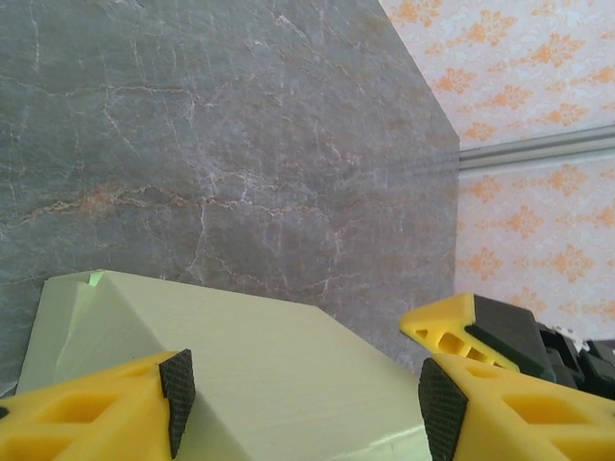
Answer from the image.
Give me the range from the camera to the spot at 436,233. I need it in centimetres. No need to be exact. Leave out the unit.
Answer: 56
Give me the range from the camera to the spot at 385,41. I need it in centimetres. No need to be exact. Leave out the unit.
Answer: 45
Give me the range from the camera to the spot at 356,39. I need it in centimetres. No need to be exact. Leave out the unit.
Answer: 39
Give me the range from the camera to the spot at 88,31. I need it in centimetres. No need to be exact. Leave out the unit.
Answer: 18
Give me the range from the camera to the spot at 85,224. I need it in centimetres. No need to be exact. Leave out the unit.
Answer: 17
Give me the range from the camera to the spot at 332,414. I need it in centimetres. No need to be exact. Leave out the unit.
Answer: 12
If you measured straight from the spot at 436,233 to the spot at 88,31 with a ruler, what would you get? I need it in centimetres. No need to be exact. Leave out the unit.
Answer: 49
